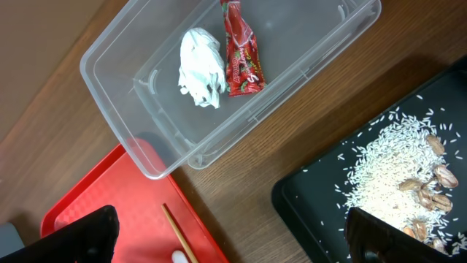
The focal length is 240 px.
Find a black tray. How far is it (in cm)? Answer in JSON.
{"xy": [305, 196], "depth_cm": 30.5}
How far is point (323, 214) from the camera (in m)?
0.298
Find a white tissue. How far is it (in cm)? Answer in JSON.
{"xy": [201, 65], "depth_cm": 31.9}
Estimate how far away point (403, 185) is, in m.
0.270
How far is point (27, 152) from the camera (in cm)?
46.6
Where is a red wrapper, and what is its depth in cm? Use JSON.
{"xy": [245, 77], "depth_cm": 31.1}
